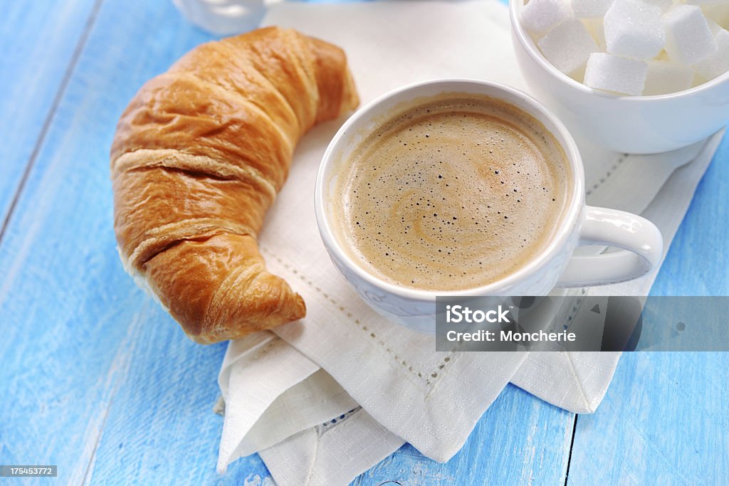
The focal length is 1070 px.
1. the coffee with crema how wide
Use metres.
0.077 meters
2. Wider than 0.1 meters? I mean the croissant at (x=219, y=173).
no
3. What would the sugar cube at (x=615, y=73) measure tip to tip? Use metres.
0.019 meters
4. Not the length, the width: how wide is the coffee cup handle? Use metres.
0.025 meters
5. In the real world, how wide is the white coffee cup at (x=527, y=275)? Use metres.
0.079 meters
